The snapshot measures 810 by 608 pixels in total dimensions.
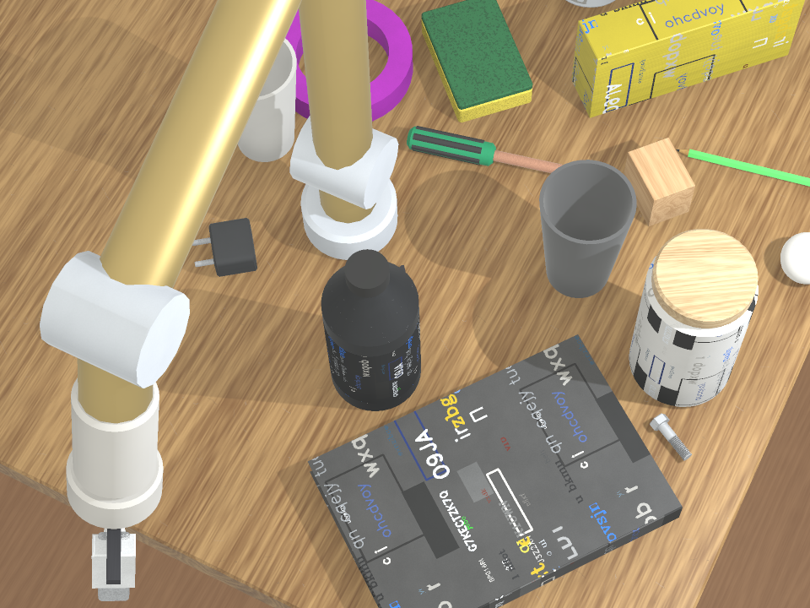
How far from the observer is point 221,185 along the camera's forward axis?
1.369 m

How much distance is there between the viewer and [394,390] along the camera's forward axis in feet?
4.109

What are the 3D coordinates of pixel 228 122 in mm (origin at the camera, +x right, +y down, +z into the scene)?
(-98, -101, 949)

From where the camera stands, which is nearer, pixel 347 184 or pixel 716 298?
pixel 716 298

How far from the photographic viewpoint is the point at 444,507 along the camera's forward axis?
4.006 feet

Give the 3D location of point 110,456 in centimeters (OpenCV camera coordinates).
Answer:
(-17.3, 9.0, 100.7)

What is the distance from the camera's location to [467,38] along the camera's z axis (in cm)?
139.5

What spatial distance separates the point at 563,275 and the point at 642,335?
0.094 meters

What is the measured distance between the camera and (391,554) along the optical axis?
120.6 cm

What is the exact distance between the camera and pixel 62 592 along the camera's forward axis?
7.222 feet

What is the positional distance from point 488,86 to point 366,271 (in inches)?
11.41

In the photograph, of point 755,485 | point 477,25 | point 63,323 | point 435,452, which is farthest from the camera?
point 755,485

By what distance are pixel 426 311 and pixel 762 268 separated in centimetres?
26.2

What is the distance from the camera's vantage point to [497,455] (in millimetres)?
1237

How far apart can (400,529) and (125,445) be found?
0.278 meters

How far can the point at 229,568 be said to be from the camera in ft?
4.025

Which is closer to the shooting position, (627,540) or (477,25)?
(627,540)

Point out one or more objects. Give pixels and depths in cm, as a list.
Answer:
- bolt [670, 435]: 125.4 cm
- bottle [372, 332]: 117.0 cm
